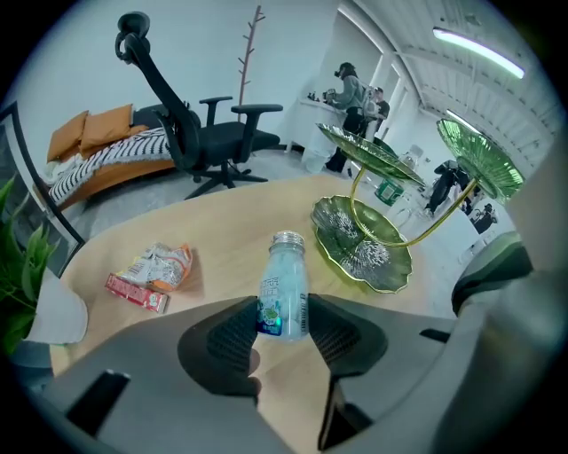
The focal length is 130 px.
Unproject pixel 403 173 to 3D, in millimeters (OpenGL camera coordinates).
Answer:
(136, 62, -115)

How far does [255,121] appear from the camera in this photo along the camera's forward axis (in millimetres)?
496

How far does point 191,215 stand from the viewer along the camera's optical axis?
23.2cm

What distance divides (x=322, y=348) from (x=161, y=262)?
19.2 centimetres

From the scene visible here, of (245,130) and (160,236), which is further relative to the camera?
(245,130)

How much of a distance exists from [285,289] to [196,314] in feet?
0.196

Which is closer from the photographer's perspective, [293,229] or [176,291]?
[176,291]

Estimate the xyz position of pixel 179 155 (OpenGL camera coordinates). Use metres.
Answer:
(-0.505, 0.359, -0.517)

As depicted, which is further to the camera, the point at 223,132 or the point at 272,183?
the point at 223,132

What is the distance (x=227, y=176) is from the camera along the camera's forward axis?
87.7 centimetres

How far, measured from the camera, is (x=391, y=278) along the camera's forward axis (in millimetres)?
197

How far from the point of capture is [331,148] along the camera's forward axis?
70.11 inches

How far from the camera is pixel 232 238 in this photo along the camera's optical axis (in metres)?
0.221

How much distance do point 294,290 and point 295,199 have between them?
0.871 ft

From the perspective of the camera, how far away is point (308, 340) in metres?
0.143

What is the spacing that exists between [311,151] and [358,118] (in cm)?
72.8

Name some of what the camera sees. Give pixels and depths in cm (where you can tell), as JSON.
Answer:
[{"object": "black office chair", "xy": [201, 133], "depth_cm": 63.8}, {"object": "small clear plastic bottle", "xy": [284, 285]}]

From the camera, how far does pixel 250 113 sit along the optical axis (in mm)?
459
